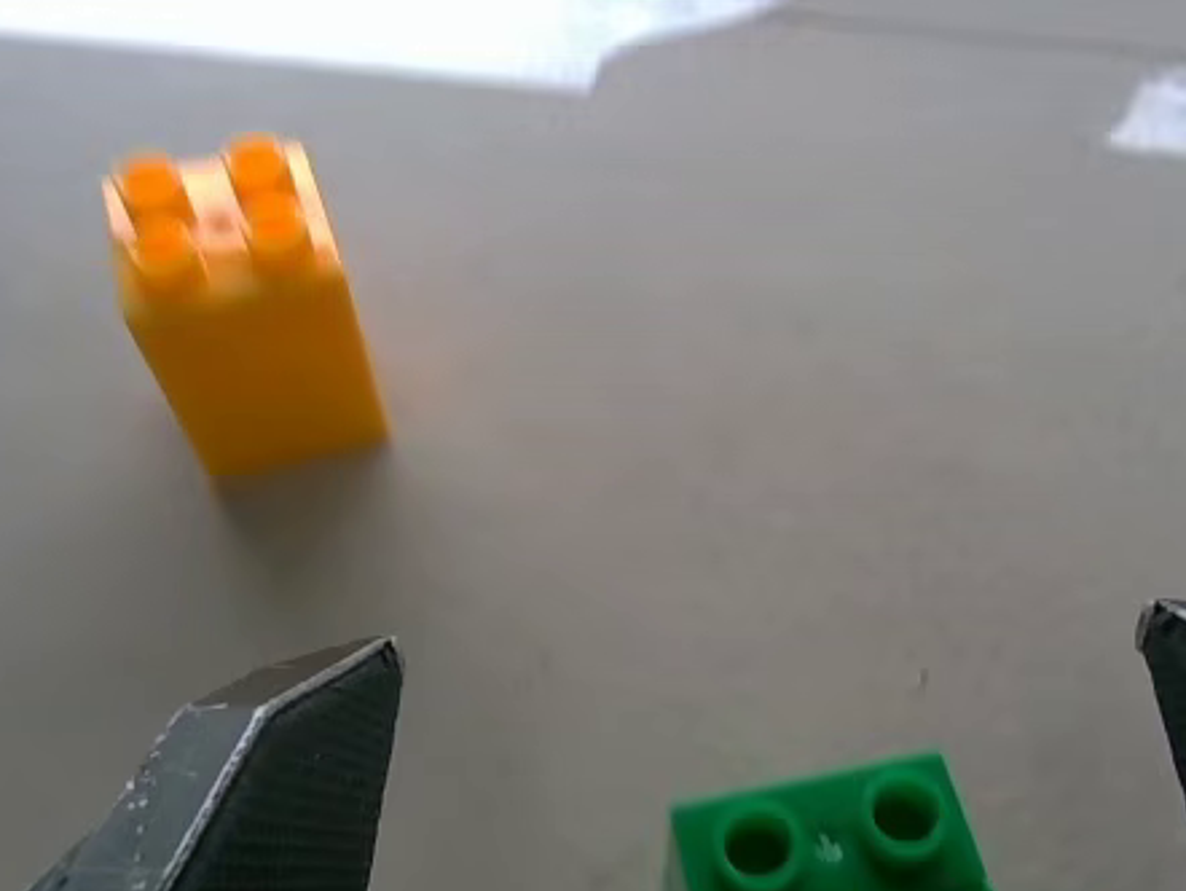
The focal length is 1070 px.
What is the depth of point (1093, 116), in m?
0.246
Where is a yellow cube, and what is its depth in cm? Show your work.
Position in the image: (237, 307)
Edges: (197, 161), (284, 466)
Apparent span = √((284 - 197)² + (466 - 161)²) = 317 px
Physical span ≈ 4.9 cm
Depth = focal length · physical span / apparent span = 1070 · 4.9 / 317 = 16.5 cm
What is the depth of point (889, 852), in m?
0.111
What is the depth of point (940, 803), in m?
0.114
